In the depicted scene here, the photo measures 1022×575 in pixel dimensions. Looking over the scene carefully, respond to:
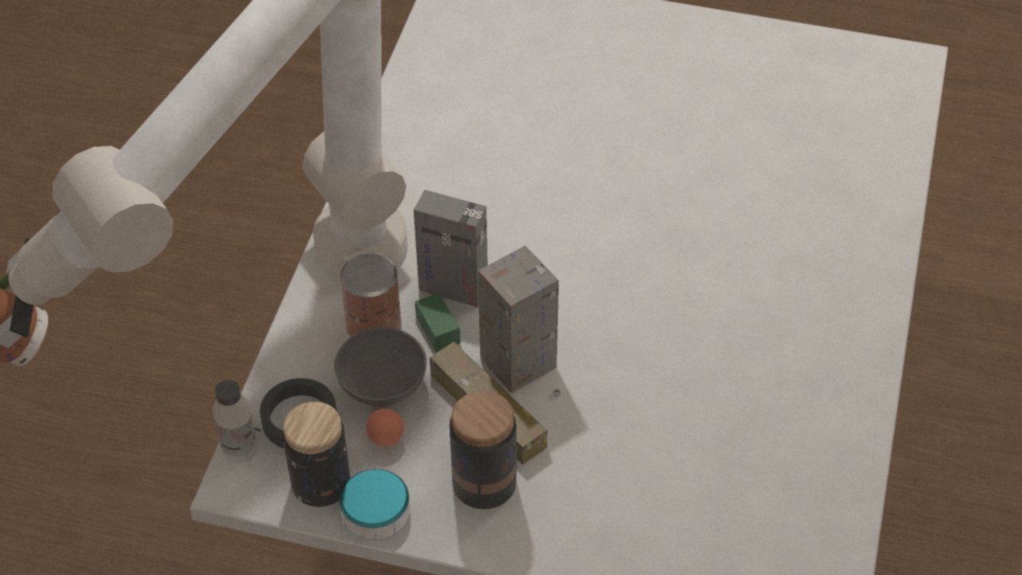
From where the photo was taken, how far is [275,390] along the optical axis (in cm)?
222.1

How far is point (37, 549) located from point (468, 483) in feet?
3.900

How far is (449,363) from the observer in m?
2.229

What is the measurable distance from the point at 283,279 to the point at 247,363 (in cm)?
21.3

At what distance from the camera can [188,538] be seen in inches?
117.70

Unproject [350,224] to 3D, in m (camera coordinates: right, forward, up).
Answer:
(-0.211, 2.285, 0.082)

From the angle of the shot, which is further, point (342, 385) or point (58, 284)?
point (342, 385)

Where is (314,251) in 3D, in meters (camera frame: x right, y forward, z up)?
(-0.272, 2.407, 0.050)

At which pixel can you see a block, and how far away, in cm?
[437, 322], 228.1 cm

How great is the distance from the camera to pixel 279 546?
2.978 m

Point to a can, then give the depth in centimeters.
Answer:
(370,293), 221.4 centimeters

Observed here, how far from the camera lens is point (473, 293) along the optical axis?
2319 mm

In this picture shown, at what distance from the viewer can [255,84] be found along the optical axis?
6.453 feet

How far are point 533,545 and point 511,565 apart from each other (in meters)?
0.038

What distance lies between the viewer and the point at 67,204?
6.291 ft

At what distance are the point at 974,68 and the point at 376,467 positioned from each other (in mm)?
2084

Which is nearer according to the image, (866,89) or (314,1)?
(314,1)

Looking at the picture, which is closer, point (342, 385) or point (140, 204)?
point (140, 204)

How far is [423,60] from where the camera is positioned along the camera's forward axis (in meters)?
2.658
